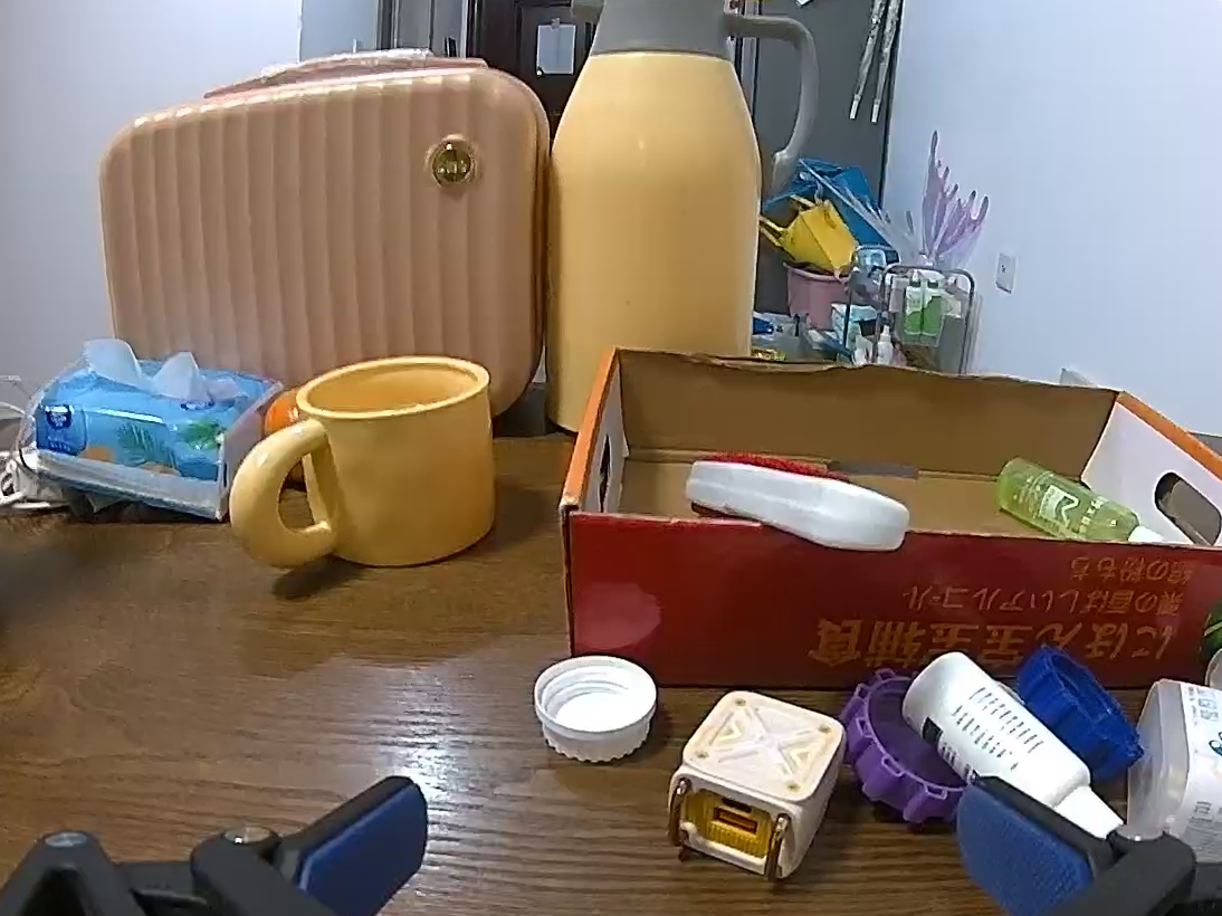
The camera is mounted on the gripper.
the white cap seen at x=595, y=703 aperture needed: 0.041 m
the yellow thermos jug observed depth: 0.453 m
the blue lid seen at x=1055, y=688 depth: 0.261 m
